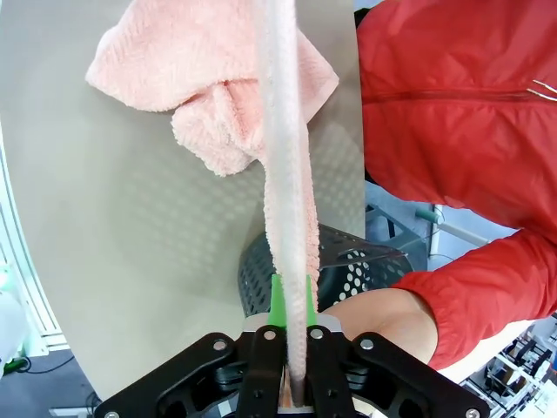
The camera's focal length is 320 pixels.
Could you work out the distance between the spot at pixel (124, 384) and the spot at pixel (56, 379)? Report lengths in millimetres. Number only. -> 1491
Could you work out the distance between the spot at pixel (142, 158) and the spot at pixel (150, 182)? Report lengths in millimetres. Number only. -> 37
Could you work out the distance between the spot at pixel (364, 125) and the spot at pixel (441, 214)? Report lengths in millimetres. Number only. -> 1570
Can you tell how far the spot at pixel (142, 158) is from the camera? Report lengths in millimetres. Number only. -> 425
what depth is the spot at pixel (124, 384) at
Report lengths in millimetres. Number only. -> 513
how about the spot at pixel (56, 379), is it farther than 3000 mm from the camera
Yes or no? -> No.
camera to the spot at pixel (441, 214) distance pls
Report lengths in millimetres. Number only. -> 1834
